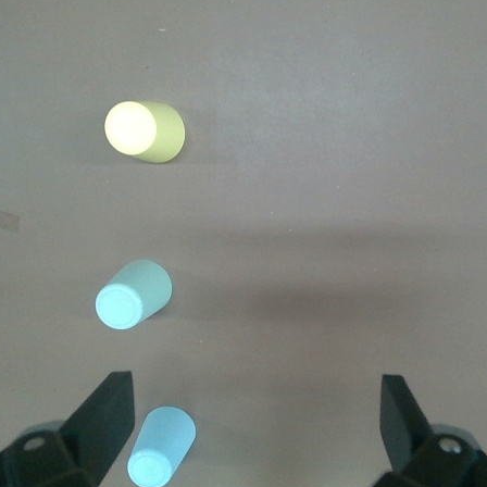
(1) Wrist camera view: which way, up or down, to aim the gripper at the yellow cup @ (146, 130)?
Solution: up
(2) Distance of the yellow cup @ (146, 130) from the lens? (in centimeters) Round it.
Solution: 45 cm
(3) quick check: the yellow cup @ (146, 130) left or right of the tool tip
Solution: left
(4) how much left or right till im lined up with the light blue cup @ (138, 291)
(in centimeters) Round it.
Solution: 16 cm left
